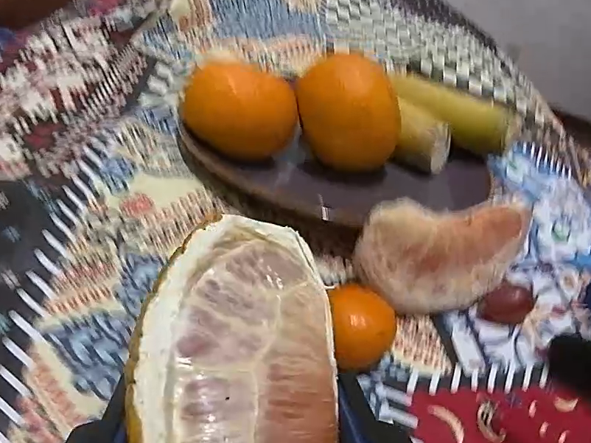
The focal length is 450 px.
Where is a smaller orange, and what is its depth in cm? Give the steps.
Pixel: (365, 318)
Endpoints: (359, 284), (369, 367)
Apparent size = sqrt((369 - 359)^2 + (367 - 284)^2) = 84 px
Real size ≈ 3.1 cm
Distance = focal length * real size / apparent size = 450 * 3.1 / 84 = 16.6 cm
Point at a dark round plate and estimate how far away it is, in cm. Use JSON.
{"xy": [291, 179], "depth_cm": 23.8}
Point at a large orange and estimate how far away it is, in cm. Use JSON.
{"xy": [348, 106], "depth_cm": 21.2}
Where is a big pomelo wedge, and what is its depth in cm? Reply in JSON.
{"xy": [233, 399], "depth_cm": 9.3}
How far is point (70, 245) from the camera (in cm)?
17.6
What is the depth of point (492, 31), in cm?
137.0
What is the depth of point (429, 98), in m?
0.27
